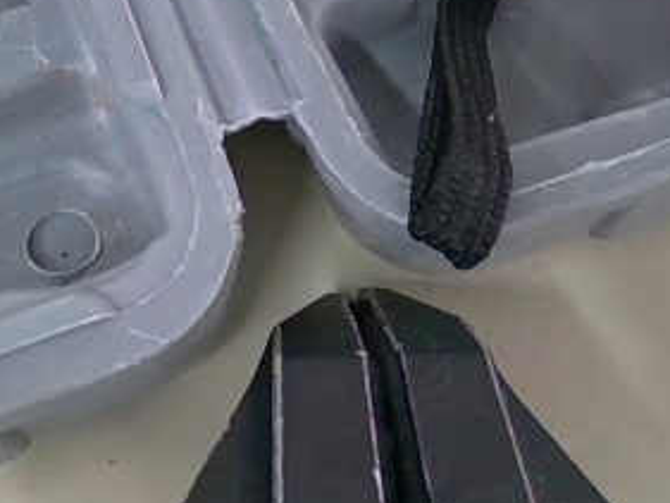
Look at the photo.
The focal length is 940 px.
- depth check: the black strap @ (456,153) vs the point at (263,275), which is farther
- the point at (263,275)
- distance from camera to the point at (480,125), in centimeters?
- approximately 9.0 centimeters
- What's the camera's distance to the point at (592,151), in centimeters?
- approximately 8.9 centimeters
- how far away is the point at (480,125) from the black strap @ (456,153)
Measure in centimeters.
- approximately 0.6 centimeters
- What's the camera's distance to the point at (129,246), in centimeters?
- approximately 9.9 centimeters
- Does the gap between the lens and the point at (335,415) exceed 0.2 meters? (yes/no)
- no
